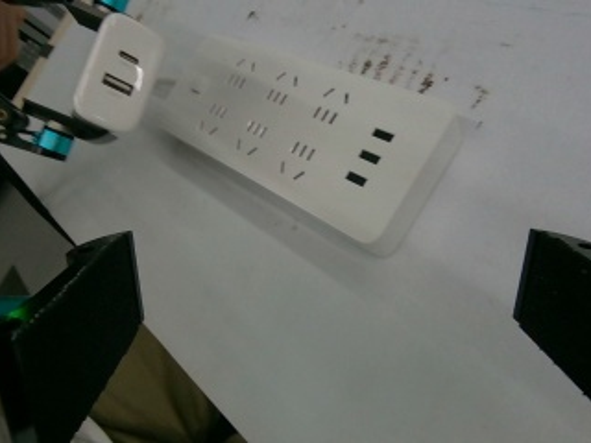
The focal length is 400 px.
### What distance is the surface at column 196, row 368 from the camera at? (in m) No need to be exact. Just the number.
0.26

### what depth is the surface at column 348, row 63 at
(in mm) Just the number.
282

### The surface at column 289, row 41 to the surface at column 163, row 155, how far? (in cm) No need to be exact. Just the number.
14

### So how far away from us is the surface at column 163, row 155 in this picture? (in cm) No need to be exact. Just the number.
34

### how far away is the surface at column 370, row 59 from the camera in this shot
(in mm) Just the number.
274

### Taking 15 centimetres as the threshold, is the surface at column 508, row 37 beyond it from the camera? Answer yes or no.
yes

